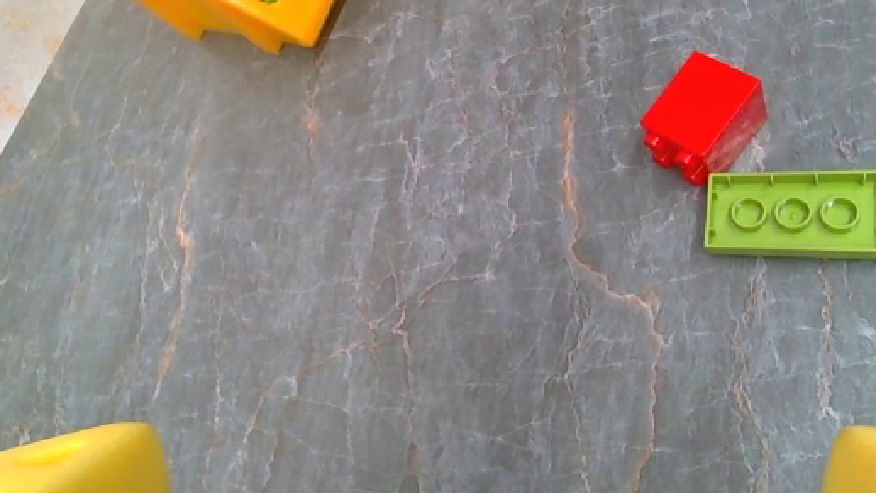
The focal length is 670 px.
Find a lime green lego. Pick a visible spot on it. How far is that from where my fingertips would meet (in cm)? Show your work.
Where the fingertips would meet: at (493, 454), depth ≈ 9.4 cm
Lime green lego: at (815, 214), depth ≈ 25.3 cm
Forward = object depth − fingertip depth = 25.3 − 9.4 = 15.9 cm
Right of the fingertips ≈ 12.5 cm
Down from the fingertips ≈ -3.2 cm
Total distance = √(forward² + right² + down²) = √(15.9² + 12.5² + (-3.2)²) = 20.5 cm
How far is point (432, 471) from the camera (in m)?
0.293
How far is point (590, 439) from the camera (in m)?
0.269
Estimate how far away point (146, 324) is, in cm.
41.0
